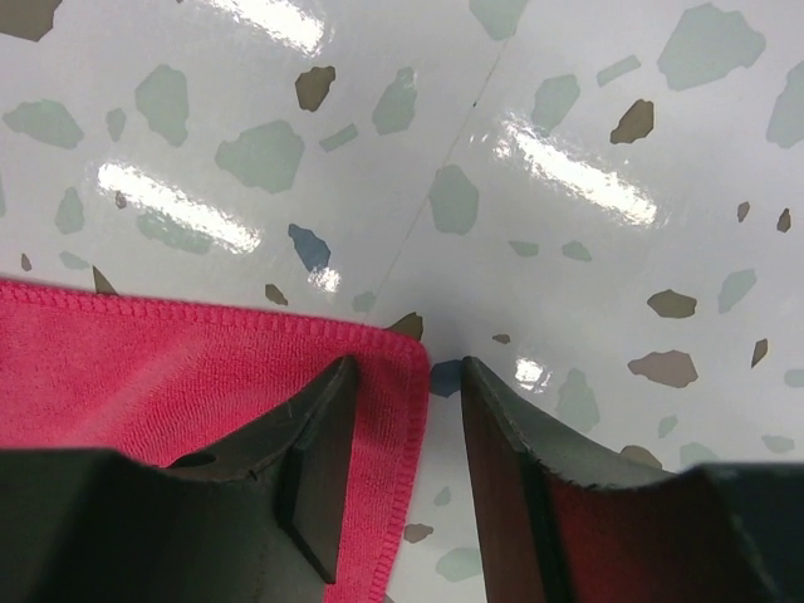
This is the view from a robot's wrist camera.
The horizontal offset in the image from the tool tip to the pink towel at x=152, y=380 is 0.08 meters left.
